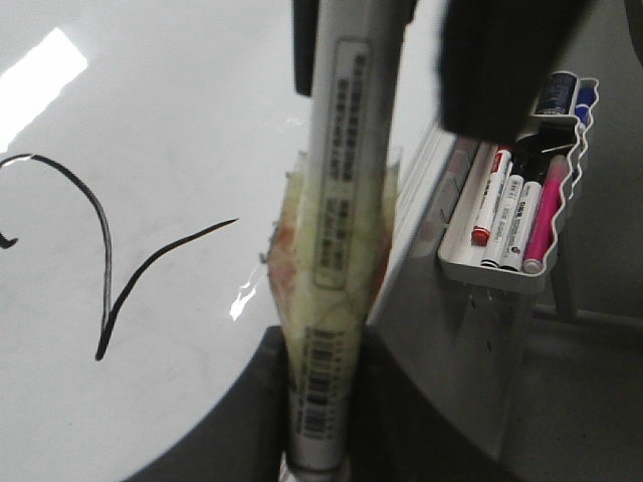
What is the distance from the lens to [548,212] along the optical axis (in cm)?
43.3

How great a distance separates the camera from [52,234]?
0.202 metres

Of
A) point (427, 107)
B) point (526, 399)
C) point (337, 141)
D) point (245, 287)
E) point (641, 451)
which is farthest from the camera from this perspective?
point (526, 399)

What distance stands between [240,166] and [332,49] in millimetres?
169

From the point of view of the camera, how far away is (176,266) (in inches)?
8.47

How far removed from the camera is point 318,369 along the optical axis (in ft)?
0.306

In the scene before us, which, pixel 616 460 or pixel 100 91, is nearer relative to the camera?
pixel 100 91

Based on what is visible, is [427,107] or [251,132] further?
[427,107]

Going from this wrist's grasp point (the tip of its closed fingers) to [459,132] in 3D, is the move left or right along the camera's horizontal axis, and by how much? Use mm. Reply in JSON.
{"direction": "right", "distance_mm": 23}

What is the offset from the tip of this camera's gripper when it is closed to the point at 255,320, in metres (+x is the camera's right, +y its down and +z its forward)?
(-0.029, 0.011, 0.102)

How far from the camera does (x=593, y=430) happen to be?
3.038ft

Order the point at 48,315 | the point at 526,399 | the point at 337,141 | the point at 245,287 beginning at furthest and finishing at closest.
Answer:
the point at 526,399, the point at 245,287, the point at 48,315, the point at 337,141

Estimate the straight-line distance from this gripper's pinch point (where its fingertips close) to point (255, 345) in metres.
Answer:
0.104

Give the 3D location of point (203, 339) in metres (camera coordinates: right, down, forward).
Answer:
(-0.050, 0.050, 0.208)

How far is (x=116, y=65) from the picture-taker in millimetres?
241

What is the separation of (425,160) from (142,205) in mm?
168

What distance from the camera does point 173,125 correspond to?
0.787 feet

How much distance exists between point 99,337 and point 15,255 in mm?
46

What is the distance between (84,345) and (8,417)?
33 mm

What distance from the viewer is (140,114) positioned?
0.236 meters

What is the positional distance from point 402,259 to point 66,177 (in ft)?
0.544

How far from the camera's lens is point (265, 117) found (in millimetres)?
261

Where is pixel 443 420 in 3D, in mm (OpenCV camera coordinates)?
(19, 31, 78)

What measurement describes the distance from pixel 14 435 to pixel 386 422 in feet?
0.517

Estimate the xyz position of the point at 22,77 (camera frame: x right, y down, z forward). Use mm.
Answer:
(-133, -64, 222)

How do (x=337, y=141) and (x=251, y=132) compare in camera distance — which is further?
(x=251, y=132)

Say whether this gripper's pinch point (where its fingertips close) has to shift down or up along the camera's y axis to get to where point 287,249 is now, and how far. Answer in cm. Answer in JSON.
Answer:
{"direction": "up", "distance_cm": 2.7}
